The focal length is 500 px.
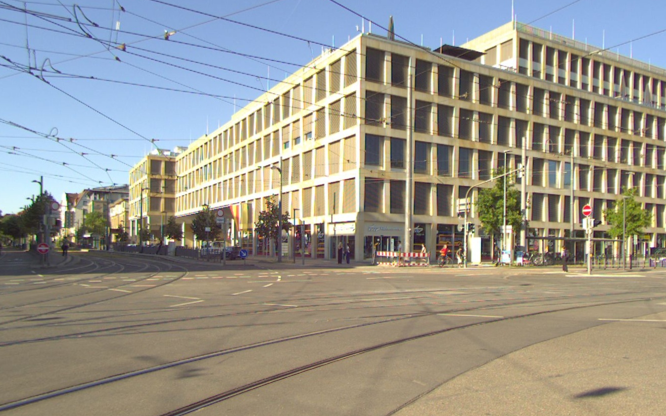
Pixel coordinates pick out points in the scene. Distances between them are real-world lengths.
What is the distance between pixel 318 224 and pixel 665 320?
4130cm

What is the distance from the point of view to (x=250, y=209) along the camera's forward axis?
179 feet

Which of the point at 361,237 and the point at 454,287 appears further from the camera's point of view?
the point at 361,237

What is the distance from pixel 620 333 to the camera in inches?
329

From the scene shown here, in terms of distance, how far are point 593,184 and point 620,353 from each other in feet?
202

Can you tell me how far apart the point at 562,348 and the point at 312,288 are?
9025 mm

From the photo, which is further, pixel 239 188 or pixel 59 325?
pixel 239 188

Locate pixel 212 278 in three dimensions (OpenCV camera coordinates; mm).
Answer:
(-4400, 2470, 17793)

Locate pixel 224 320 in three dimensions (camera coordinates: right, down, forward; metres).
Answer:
(-1.93, 1.92, 8.63)

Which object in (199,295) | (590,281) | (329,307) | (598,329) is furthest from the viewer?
(590,281)

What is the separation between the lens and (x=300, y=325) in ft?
27.7

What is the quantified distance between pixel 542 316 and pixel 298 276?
1085 centimetres

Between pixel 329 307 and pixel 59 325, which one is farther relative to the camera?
pixel 329 307

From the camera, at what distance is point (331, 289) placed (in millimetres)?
15042

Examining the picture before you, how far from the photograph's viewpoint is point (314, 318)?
9172 millimetres

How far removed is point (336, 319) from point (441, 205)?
136 feet

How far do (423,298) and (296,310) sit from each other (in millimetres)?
4373

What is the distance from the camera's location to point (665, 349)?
7.33 metres

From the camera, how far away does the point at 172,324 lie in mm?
8107

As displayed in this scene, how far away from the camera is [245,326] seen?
26.5ft

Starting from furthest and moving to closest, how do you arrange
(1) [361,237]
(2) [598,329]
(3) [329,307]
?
1. (1) [361,237]
2. (3) [329,307]
3. (2) [598,329]

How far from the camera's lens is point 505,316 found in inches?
393

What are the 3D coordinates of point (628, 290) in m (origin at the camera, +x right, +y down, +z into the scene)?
(9.63, 2.60, 16.49)
